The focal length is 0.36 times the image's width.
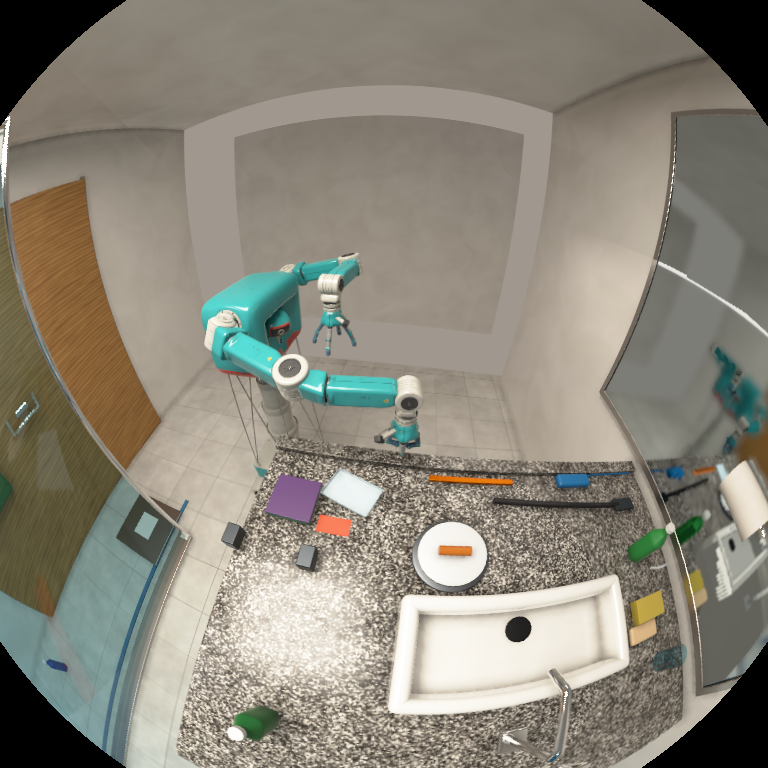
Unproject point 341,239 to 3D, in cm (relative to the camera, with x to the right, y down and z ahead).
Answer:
(-50.1, -170.3, 295.7)

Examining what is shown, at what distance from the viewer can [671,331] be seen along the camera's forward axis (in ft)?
1.941

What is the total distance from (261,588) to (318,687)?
0.279 meters

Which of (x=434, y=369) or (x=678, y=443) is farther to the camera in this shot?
(x=434, y=369)

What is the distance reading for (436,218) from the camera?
2685 millimetres

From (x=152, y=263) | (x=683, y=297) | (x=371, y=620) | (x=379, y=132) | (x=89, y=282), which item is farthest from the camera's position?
(x=379, y=132)

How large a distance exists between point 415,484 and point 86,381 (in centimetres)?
220.7

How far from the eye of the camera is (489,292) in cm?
313.0

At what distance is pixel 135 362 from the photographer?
1.664 m

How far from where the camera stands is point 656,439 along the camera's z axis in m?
0.642

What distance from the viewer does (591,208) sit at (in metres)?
1.025

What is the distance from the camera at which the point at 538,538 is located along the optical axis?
2.028 ft

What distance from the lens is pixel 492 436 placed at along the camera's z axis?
6.787 feet

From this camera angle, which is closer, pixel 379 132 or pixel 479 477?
pixel 479 477

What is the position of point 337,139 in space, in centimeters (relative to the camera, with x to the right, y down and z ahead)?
(-51.1, -268.5, 219.9)

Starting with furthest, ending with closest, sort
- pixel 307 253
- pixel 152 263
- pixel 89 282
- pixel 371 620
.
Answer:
pixel 307 253
pixel 152 263
pixel 89 282
pixel 371 620

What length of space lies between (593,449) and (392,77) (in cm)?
257.2

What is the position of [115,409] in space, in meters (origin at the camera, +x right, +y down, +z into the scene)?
(-2.065, 0.196, 1.427)

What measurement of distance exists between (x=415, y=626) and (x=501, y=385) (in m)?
2.498

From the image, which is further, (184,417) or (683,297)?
(184,417)

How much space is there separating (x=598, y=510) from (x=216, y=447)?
91.38 inches

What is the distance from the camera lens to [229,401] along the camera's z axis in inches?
88.88

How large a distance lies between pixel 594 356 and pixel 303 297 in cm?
332.7
